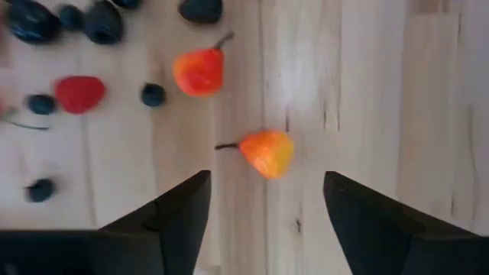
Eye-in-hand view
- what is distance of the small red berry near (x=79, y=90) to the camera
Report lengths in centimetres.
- 14.8 cm from the camera.
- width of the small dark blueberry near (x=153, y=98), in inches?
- Close to 0.6 in.
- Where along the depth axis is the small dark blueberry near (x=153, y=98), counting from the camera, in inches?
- Approximately 6.2 in.
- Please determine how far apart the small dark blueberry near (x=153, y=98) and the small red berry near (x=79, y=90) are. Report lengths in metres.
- That's roughly 0.043 m.
